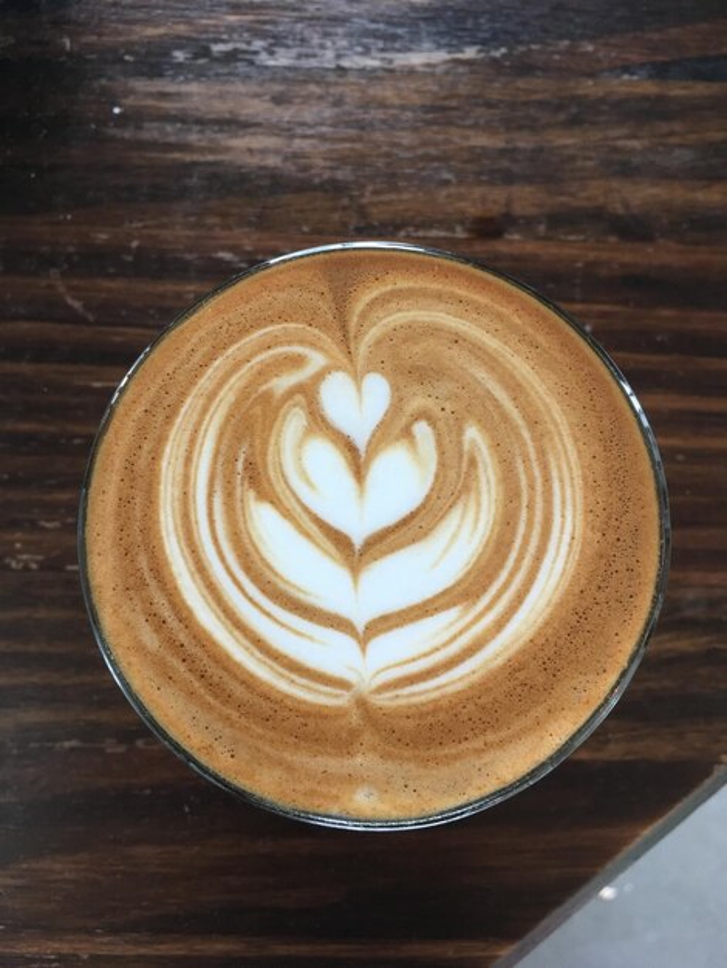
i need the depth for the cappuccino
0.243 m
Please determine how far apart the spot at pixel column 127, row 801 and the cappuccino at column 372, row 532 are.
0.062 m
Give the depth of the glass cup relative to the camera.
0.236 m
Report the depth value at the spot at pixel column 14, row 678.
0.266 m
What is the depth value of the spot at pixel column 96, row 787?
0.263 m
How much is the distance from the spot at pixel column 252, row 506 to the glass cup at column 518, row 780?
0.056 m
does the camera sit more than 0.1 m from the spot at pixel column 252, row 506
yes
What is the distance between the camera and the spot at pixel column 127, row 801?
0.262 m
